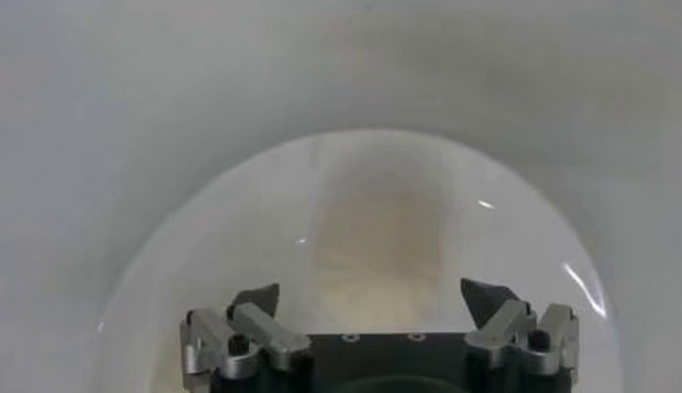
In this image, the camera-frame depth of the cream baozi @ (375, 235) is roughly 27.4 centimeters.
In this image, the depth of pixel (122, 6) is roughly 25.8 centimeters.
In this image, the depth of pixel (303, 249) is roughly 26.9 centimeters.
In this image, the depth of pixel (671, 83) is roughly 31.0 centimeters.
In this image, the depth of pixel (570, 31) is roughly 29.9 centimeters.
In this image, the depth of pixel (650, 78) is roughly 30.8 centimeters.
